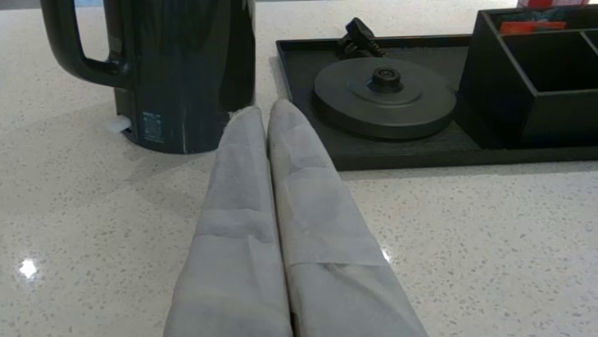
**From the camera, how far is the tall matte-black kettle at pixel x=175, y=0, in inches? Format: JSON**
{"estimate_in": 15.7}

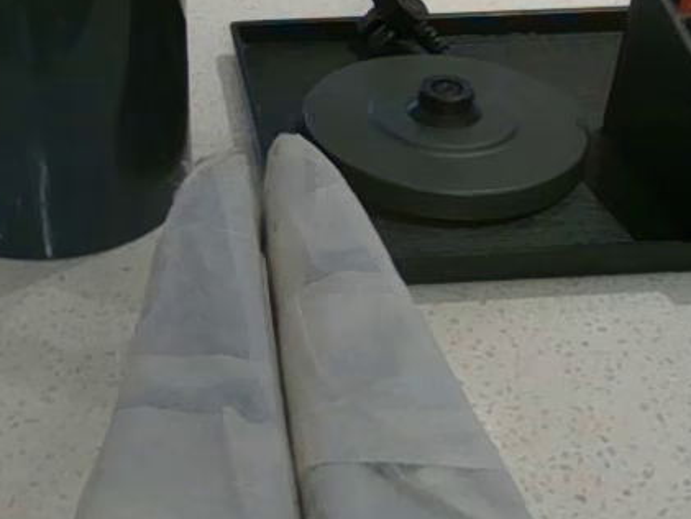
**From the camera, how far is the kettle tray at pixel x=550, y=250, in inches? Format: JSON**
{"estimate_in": 18.9}

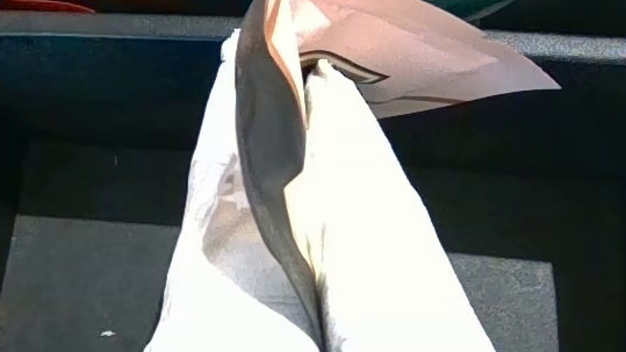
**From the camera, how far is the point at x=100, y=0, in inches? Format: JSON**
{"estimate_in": 5.9}

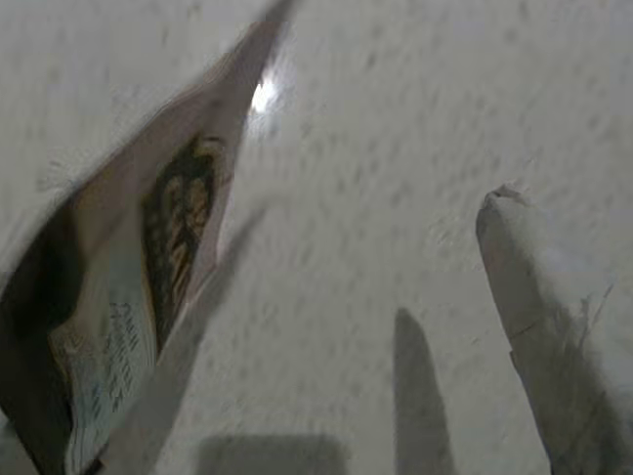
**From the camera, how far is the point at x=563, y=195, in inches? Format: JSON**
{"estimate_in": 8.4}

